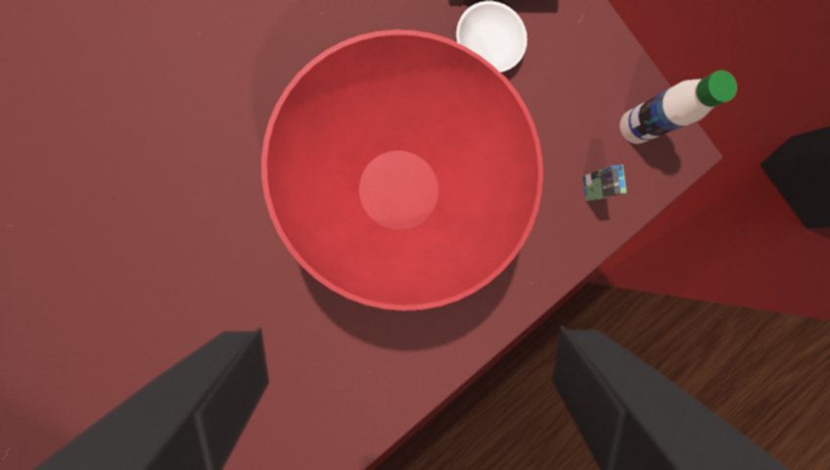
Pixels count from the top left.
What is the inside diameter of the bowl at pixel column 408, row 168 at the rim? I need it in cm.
23

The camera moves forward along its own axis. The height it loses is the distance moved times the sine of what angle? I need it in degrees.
83

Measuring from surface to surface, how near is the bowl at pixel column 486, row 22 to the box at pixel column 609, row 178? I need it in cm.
15

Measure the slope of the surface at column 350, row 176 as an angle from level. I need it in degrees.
49

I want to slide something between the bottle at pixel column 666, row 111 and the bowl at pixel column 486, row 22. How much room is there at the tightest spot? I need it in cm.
15

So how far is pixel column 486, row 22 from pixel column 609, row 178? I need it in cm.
23

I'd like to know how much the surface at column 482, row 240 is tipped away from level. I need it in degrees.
60

